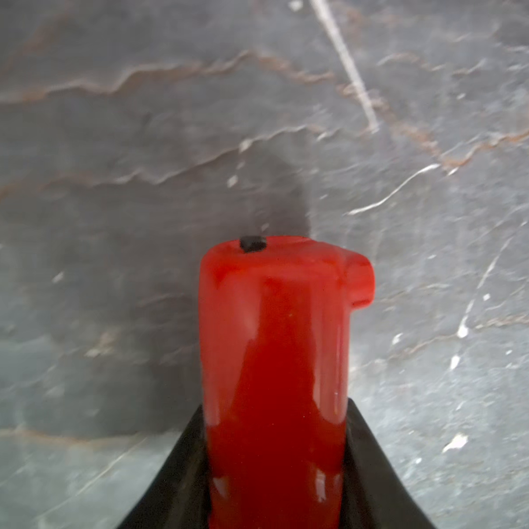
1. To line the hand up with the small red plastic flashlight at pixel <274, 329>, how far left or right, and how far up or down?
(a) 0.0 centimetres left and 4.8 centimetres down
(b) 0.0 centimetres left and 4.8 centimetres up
b
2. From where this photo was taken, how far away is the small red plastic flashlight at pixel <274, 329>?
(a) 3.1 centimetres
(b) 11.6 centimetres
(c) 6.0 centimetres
c
